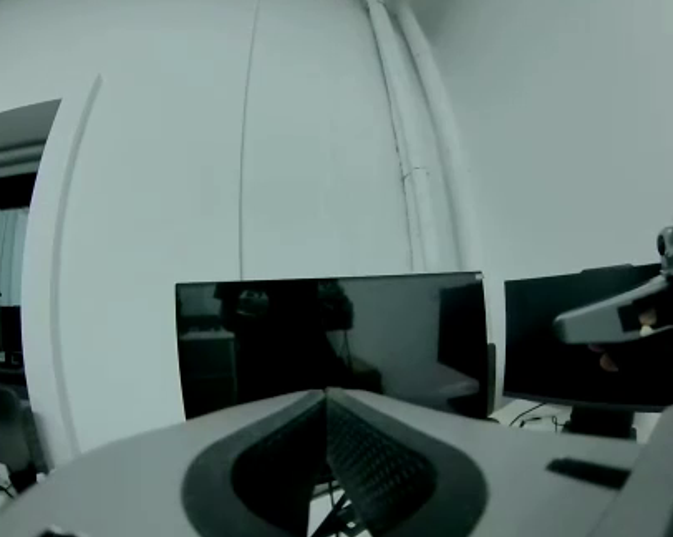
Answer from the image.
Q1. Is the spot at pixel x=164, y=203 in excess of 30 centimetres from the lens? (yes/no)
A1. yes

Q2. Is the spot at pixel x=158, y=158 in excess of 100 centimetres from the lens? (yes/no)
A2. no

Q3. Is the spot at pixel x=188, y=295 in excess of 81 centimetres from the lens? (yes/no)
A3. no

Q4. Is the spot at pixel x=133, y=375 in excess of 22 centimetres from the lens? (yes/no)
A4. yes

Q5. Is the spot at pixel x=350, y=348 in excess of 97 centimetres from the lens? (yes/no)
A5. no

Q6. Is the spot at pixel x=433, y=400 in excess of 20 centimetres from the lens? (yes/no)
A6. yes

